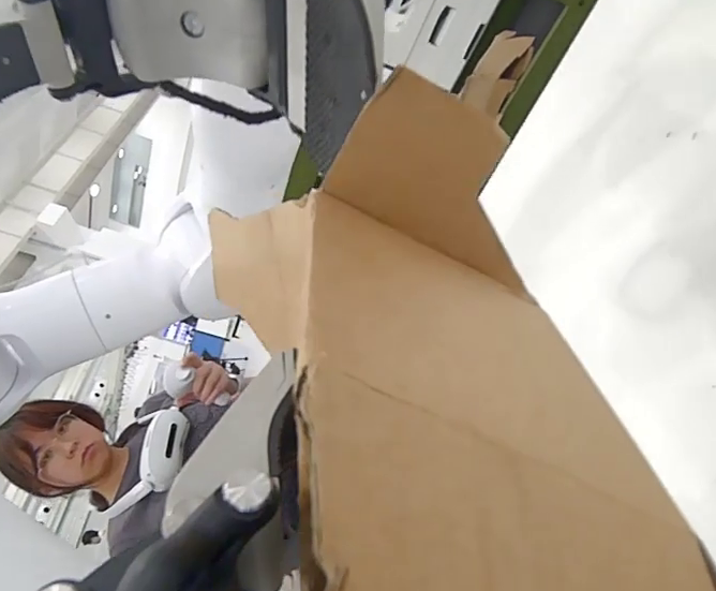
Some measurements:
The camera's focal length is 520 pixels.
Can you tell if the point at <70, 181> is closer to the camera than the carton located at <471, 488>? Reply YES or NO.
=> NO
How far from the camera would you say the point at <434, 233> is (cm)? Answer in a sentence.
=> The point at <434, 233> is at a depth of 13.4 cm.
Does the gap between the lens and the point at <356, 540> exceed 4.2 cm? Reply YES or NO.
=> YES
